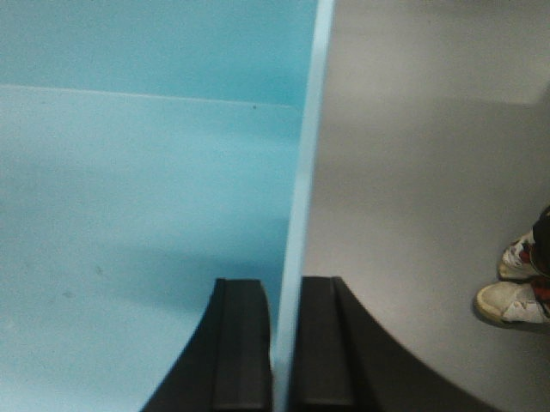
What's the distance from my viewpoint to the blue bin at pixel [147, 171]? [centimeters]

21 cm.

How far away does point [339, 264] sit from the point where this was shot? [centimeters]

Roughly 124 cm from the viewpoint.

For point [93, 399] and point [21, 87], whose distance to the camera is larger?

That's point [21, 87].

Camera distance of point [218, 197]? [centimeters]

Maybe 21 cm.

Please tell me the depth of point [282, 71] as seen from the camera. [centimeters]

I'd say 21 cm.

Need depth of point [90, 353] from the camera. [centimeters]

The camera is 20 cm from point [90, 353].

What depth would a depth sensor at the camera report for point [235, 54]? [centimeters]

Looks like 21 cm.

